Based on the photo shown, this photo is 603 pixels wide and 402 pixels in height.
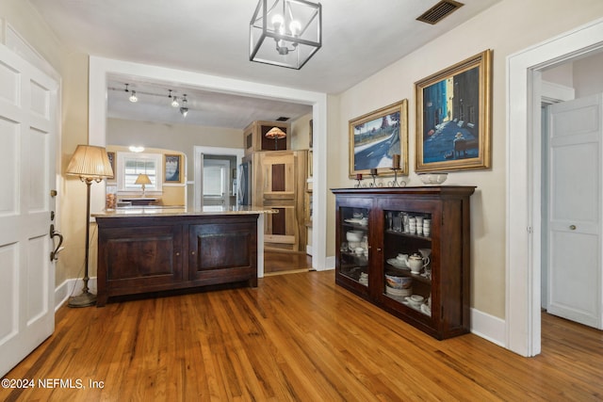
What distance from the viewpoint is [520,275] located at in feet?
6.83

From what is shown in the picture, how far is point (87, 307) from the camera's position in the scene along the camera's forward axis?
113 inches

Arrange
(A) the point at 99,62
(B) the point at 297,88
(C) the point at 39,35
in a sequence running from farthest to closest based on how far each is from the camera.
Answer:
(B) the point at 297,88, (A) the point at 99,62, (C) the point at 39,35

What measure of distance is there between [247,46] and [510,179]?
2.61m

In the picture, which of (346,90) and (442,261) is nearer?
(442,261)

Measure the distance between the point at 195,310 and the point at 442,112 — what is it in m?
2.94

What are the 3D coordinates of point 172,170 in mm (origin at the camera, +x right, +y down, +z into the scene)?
(-2901, -680, 6668)

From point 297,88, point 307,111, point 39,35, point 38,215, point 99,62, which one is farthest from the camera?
point 307,111

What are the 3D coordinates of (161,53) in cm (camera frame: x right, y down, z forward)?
(-146, -155, 309)

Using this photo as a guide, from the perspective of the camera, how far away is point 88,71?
10.3 ft

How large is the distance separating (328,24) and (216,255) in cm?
256

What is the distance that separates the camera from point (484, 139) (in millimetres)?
2293

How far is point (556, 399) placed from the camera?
5.22 feet

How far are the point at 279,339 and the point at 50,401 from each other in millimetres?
1349

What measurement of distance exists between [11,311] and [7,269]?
270 millimetres

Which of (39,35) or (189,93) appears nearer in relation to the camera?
(39,35)

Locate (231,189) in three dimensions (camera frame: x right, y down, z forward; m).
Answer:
(-1.94, -0.31, 8.18)

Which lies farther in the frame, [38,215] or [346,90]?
[346,90]

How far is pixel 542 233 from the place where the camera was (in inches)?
111

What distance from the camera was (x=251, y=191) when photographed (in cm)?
576

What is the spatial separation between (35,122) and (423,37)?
3.21 m

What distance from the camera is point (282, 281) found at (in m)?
3.74

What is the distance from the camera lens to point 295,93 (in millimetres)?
4125
